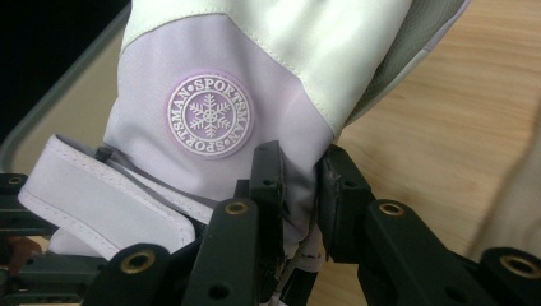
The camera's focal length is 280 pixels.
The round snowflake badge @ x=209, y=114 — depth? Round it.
The round snowflake badge @ x=209, y=114 has a depth from the camera of 9 centimetres.
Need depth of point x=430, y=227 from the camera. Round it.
In this image, the depth of point x=430, y=227 is roughly 20 centimetres.
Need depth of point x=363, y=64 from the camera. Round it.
The distance between the lens and point x=363, y=64 is 8 centimetres.
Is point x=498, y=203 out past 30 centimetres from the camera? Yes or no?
No.
